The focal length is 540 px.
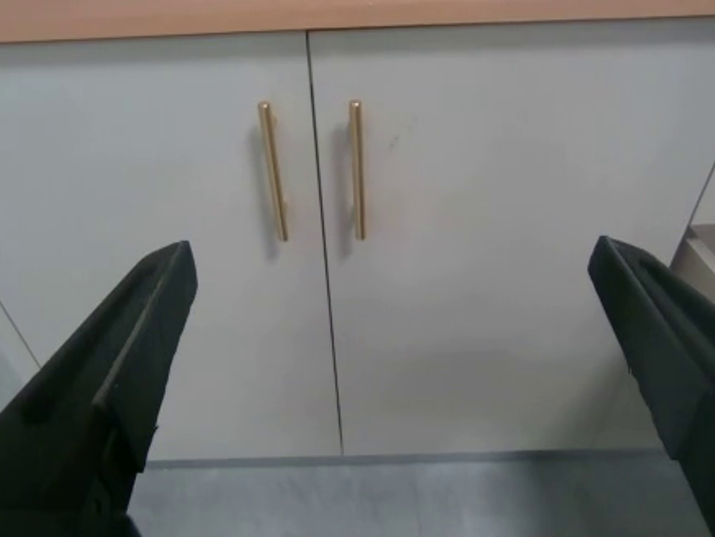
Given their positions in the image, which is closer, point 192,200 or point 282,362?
point 192,200

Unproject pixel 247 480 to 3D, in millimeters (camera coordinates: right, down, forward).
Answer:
(-197, 381, 956)

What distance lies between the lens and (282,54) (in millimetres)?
463

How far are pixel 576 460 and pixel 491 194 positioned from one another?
0.64 meters

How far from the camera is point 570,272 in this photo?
63.1 centimetres

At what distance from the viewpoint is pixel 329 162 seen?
0.53 meters

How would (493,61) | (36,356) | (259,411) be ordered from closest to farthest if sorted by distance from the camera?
(493,61)
(36,356)
(259,411)

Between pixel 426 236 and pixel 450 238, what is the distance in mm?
28

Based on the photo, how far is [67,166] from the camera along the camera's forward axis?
524 millimetres

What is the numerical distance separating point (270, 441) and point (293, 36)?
2.004 ft

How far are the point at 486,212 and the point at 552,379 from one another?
314mm

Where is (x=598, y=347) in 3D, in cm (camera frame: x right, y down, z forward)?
(32.1, 10.6, 71.7)

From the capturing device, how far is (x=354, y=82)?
1.579 feet

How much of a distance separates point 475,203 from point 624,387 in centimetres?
40.8

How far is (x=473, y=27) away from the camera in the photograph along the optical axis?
45.2cm

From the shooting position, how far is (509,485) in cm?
93.7

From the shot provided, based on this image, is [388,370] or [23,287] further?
[388,370]

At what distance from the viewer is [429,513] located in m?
0.91

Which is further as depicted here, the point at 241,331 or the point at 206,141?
the point at 241,331

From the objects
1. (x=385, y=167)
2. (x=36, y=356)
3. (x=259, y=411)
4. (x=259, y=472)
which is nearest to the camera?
(x=385, y=167)

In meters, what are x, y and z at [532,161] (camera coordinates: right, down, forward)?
(0.173, -0.106, 0.537)

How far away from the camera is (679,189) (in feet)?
1.84

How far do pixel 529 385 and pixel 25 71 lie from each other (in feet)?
2.29
